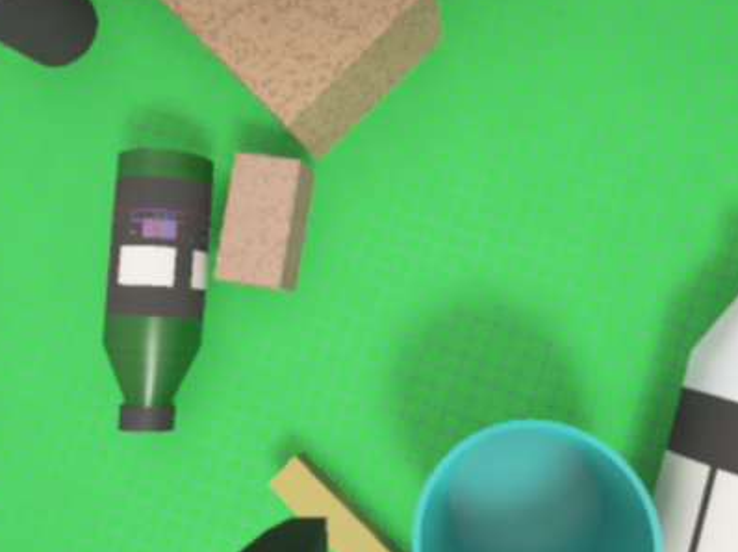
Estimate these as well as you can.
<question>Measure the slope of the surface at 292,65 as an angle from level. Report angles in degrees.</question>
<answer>0</answer>
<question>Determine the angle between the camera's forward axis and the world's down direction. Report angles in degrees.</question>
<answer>10</answer>
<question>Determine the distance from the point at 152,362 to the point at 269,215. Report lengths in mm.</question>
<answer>98</answer>
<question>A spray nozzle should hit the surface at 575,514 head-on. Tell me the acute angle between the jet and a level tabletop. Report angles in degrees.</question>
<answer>90</answer>
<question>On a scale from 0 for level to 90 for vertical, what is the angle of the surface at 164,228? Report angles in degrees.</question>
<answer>27</answer>
